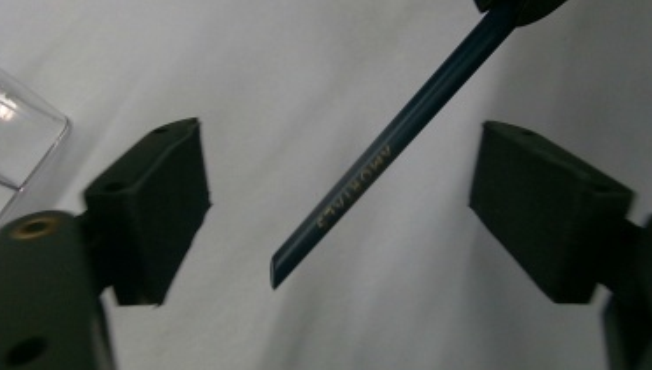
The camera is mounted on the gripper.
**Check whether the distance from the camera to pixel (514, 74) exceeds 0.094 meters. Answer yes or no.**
yes

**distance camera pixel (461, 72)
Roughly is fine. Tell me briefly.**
I'd estimate 0.10 meters.

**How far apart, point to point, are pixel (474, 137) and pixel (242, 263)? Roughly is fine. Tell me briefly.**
I'd say 0.12 meters.

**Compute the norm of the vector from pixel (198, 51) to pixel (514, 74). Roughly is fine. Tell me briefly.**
Roughly 0.17 meters in a straight line.

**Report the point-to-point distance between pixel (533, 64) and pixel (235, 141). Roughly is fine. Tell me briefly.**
Somewhere around 0.15 meters.

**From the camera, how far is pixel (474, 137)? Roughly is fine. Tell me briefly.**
0.18 meters.

